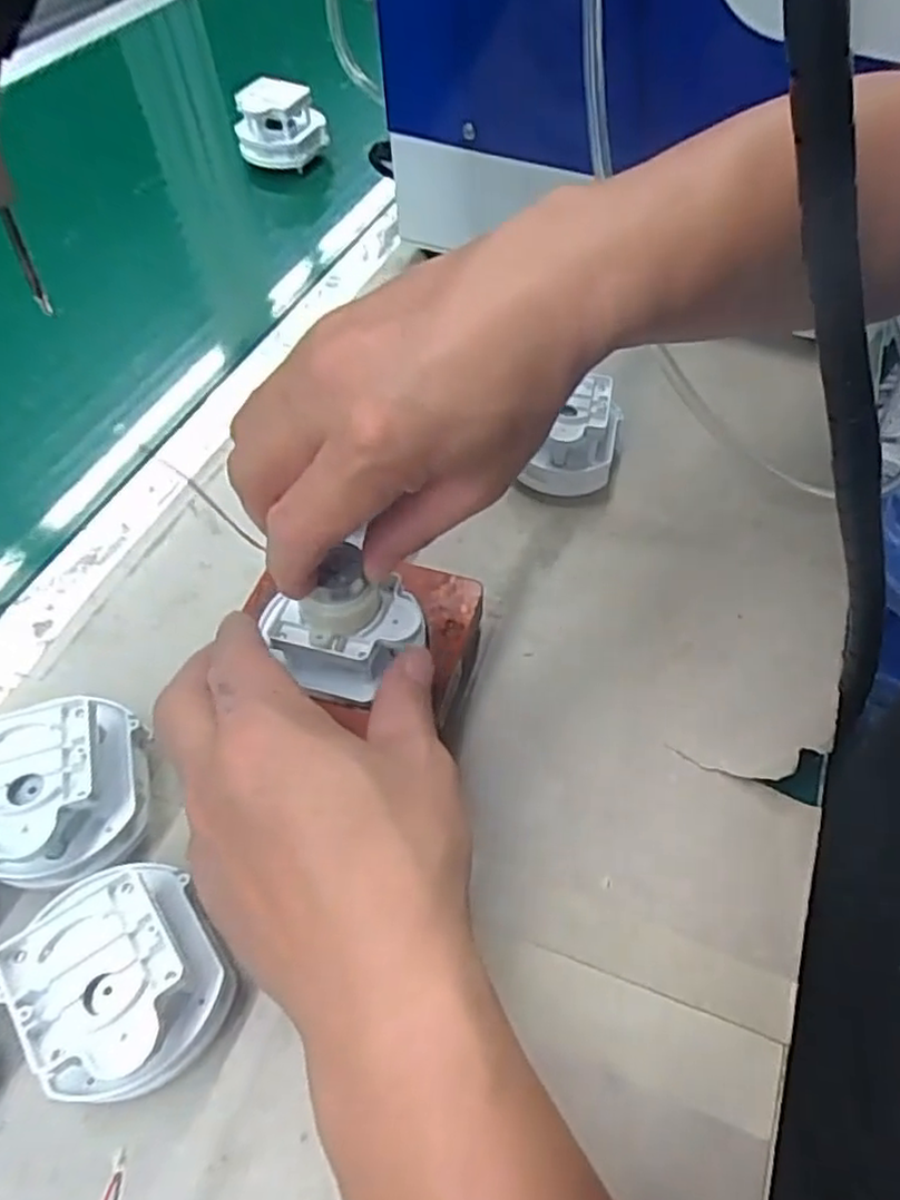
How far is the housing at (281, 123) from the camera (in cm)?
59.0
